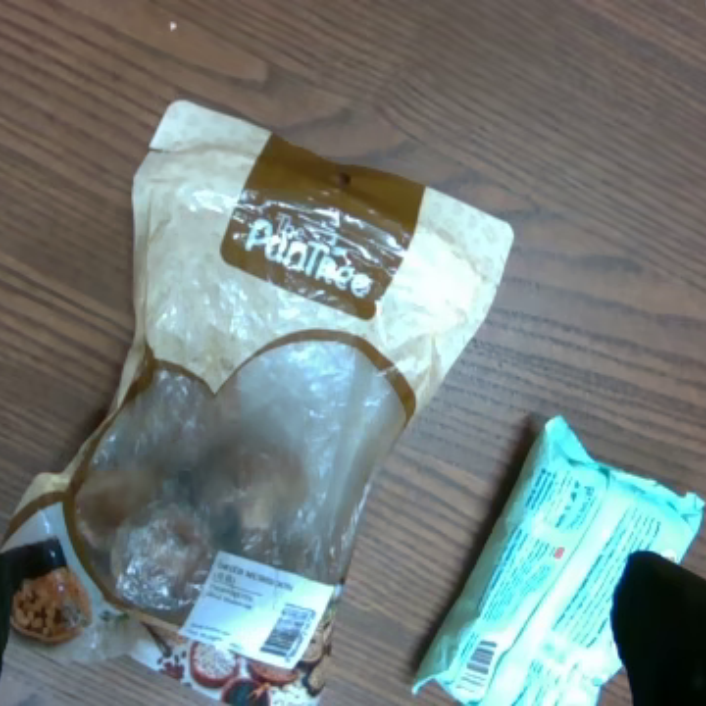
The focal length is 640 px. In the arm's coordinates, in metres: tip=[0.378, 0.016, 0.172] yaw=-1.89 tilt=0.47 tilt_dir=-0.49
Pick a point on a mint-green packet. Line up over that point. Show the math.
Mint-green packet: pixel (524, 650)
Going straight down, the gripper lands at: (269, 446)
Offset right in the picture: about 0.105 m
Offset up in the picture: about -0.086 m
Picture right, in the arm's axes = (cos(yaw), sin(yaw)) = (cos(-1.89), sin(-1.89)) = (-0.314, -0.949)
Picture up, in the arm's axes = (-sin(yaw), cos(yaw)) = (0.949, -0.314)
Move = offset right * picture right + offset up * picture up = 0.105 * (-0.314, -0.949) + (-0.086) * (0.949, -0.314) = (-0.115, -0.073) m
Goal = tip + move = (0.378, 0.016) + (-0.115, -0.073) = (0.263, -0.057) m
Length of the move = sqrt((-0.115)^2 + (-0.073)^2) = 0.136 m
Lined up to begin with (within 0.02 m)? 0.136 >= 0.02, so no
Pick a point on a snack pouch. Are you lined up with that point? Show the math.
Snack pouch: pixel (318, 267)
Going straight down, the gripper lands at: (269, 446)
Offset right in the picture: about 0.019 m
Offset up in the picture: about 0.070 m
Picture right, in the arm's axes = (cos(yaw), sin(yaw)) = (cos(-1.89), sin(-1.89)) = (-0.314, -0.949)
Picture up, in the arm's axes = (-sin(yaw), cos(yaw)) = (0.949, -0.314)
Move = offset right * picture right + offset up * picture up = 0.019 * (-0.314, -0.949) + 0.070 * (0.949, -0.314) = (0.060, -0.040) m
Goal = tip + move = (0.378, 0.016) + (0.060, -0.040) = (0.438, -0.024) m
Length of the move = sqrt(0.060^2 + (-0.040)^2) = 0.072 m
Lined up (within 0.02 m)? 0.072 >= 0.02, so no
